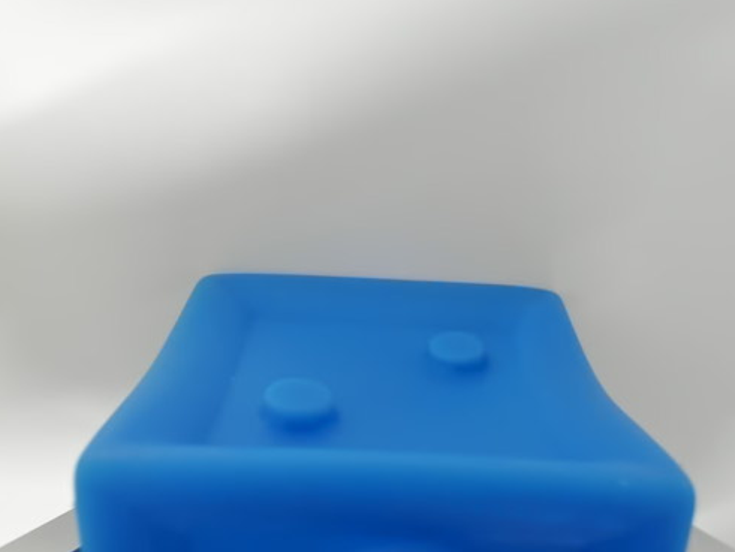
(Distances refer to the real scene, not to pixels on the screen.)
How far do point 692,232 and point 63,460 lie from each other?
106 millimetres

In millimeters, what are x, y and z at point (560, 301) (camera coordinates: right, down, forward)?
(28, 4, 110)

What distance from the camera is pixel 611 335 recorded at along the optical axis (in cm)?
11.7

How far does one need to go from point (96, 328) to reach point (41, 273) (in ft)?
0.038

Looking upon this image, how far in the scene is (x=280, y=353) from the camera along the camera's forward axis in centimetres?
9.2

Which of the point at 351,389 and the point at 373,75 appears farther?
the point at 373,75

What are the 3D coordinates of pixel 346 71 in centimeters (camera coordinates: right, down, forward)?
(-0.3, -2.9, 10.6)

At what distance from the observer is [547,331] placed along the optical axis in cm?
9.9

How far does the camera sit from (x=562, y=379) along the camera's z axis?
0.289ft

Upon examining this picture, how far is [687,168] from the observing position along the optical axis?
0.356 feet

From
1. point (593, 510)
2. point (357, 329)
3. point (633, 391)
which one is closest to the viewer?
point (593, 510)

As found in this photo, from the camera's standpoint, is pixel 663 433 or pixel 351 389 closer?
pixel 351 389

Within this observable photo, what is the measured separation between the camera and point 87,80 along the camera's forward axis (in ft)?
0.356

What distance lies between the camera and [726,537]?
12.7 cm

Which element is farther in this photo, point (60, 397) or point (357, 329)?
point (60, 397)

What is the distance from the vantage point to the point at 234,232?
0.375 feet

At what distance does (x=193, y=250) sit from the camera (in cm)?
11.5

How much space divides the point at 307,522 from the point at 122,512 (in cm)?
1.7

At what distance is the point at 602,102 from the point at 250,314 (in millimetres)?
57

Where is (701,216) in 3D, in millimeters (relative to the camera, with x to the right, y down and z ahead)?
(49, -9, 111)

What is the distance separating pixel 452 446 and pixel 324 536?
15 mm

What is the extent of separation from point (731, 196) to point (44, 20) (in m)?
0.100

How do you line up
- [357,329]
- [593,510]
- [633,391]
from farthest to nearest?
1. [633,391]
2. [357,329]
3. [593,510]
